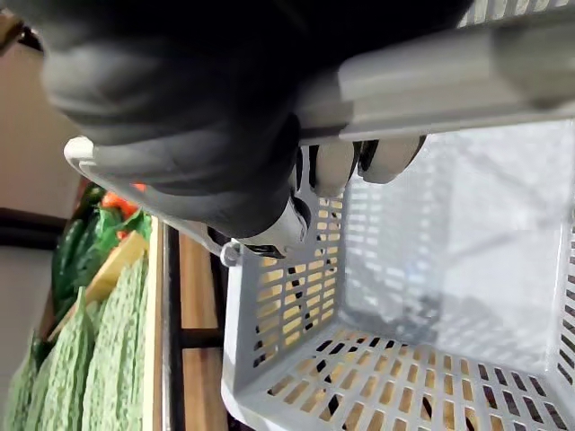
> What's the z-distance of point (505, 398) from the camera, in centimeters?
~23 centimeters.
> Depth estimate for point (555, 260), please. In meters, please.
~0.25 meters.
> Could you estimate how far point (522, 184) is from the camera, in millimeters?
~259 millimeters.
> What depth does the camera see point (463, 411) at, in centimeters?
~22 centimeters.
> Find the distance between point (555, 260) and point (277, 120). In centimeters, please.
~32 centimeters.
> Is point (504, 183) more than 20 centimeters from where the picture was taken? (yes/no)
Yes.
